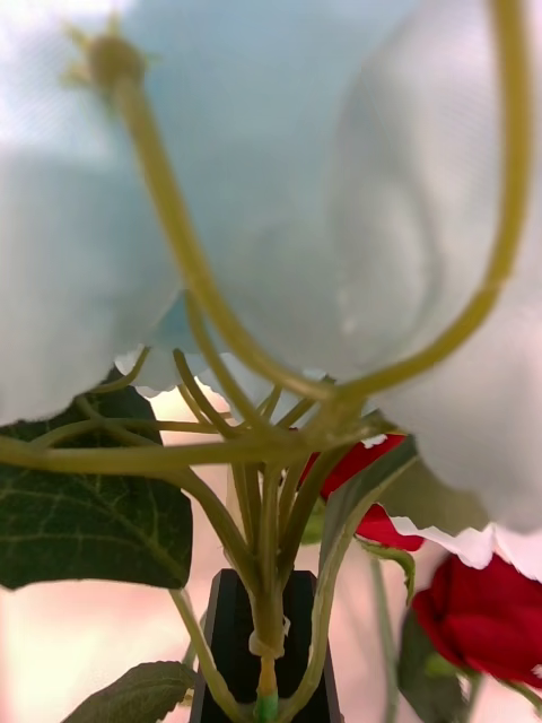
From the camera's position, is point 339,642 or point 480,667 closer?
point 480,667

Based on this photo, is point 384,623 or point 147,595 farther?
point 384,623

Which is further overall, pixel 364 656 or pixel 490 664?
pixel 364 656

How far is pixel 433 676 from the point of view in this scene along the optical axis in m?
0.256

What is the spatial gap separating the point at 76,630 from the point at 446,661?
205 mm

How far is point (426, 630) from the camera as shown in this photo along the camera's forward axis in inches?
10.14

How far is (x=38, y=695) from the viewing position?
0.224 m

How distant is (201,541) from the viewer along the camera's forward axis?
25.1 cm

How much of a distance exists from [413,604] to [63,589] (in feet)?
0.670

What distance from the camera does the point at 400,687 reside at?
0.272 m

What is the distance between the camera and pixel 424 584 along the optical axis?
0.287 m

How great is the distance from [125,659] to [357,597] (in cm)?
13.8

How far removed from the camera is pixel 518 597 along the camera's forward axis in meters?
0.241

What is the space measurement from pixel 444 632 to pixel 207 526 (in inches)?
5.88

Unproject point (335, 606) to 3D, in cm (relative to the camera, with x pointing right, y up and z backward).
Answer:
(4.1, -15.0, -27.0)

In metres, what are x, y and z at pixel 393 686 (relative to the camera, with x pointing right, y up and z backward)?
(0.079, -0.205, -0.276)

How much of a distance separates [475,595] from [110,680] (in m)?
0.205

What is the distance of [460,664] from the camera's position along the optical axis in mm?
247

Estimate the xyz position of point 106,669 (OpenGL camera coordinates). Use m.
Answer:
(-0.086, -0.164, -0.233)

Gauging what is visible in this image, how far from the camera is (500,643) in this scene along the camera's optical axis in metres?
0.238

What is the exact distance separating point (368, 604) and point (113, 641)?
15.2cm
